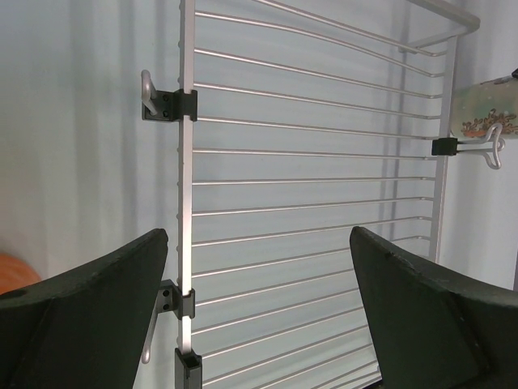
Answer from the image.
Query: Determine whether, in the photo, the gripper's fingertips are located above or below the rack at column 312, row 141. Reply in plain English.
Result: The gripper's fingertips appear below the rack at column 312, row 141 in the photo.
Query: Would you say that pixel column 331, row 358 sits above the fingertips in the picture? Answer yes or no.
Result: No.
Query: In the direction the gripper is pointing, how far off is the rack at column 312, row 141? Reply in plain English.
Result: Along the gripper's pointing direction, the rack at column 312, row 141 lies ahead of the fingertips by 17.8 cm.
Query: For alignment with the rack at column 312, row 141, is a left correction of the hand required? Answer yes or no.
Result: no
